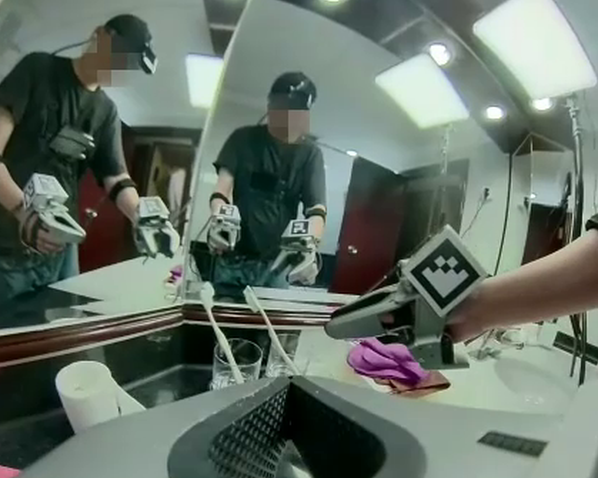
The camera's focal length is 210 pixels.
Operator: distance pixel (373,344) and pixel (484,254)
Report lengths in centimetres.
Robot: I'd say 148.8 centimetres.
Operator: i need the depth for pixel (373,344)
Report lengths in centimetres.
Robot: 38.5 centimetres or so.
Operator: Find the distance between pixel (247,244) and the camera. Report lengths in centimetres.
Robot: Roughly 102.4 centimetres.
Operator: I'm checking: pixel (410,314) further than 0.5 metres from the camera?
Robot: Nope
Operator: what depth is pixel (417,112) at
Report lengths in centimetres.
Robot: Roughly 97.3 centimetres from the viewpoint.
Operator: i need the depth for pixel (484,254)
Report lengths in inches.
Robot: About 50.6 inches from the camera.
